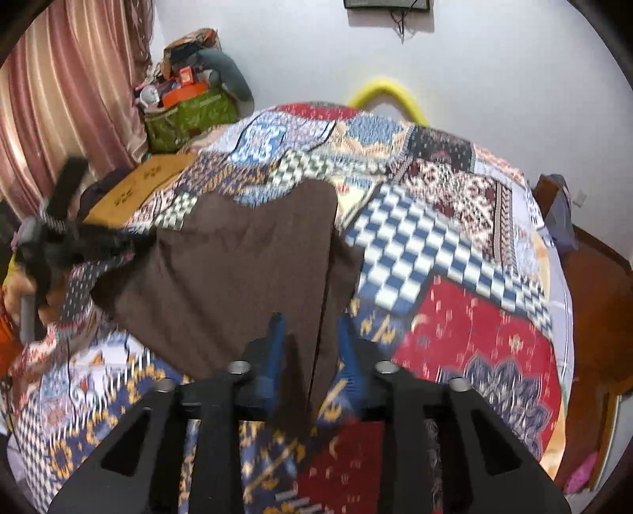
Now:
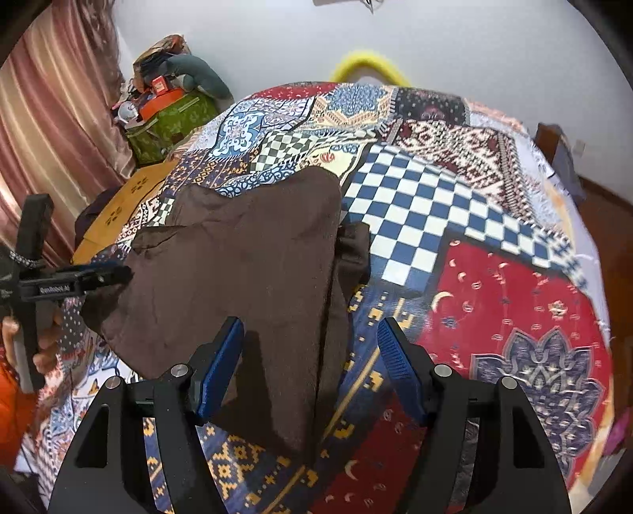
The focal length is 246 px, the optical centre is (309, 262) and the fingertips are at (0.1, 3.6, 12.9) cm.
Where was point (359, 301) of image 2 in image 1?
[355, 316]
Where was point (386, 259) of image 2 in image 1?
[379, 287]
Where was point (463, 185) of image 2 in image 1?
[454, 231]
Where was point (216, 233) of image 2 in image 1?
[229, 239]
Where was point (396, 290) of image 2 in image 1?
[384, 312]
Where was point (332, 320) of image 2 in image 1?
[325, 323]
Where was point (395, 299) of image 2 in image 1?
[382, 319]
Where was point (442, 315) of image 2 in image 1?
[418, 336]
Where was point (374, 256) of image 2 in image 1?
[369, 283]
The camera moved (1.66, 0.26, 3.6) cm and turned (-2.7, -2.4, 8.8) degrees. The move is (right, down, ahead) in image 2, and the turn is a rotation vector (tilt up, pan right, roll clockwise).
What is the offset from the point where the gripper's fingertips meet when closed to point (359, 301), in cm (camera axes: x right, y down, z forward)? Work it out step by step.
Same point in image 1: (355, 316)
Lens distortion: small
Corrected for the turn = (355, 316) rotated by (2.7, 2.4, -8.8) degrees = (372, 296)
Shift in x = 372 - 359 = 13 px
Pixels from centre = 372 - 309 = 63 px
Depth = (focal length · move right - pixels from centre · move ahead) / shift = (246 · 1.66 - 63 · 3.6) / 13 = (408.36 - 226.8) / 13 = 181.56 / 13 = 14.0 cm
Right of the camera = (x - centre x) · depth / focal length = (359 - 309) · 14.0 / 246 = 2.8 cm
Down from the camera = (y - centre y) · depth / focal length = (301 - 262) · 14.0 / 246 = 2.2 cm
Offset = (right, down, depth) - fingertips = (2.8, 2.2, 14.0) - (0.1, 3.6, 12.9) = (2.7, -1.4, 1.1) cm
Between the fingers? maybe
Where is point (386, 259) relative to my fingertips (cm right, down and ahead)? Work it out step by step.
Same point in image 1: (379, 287)
Lens distortion: small
Corrected for the turn = (379, 287) rotated by (2.7, 2.4, -8.8) degrees = (392, 264)
Shift in x = 392 - 386 = 6 px, too small to triangulate
Depth ≈ 15.1 cm
Right of the camera ≈ 4.9 cm
Down from the camera ≈ -0.2 cm
Offset = (right, down, depth) - fingertips = (4.9, -0.2, 15.1) - (0.1, 3.6, 12.9) = (4.8, -3.8, 2.2) cm
Between the fingers? no
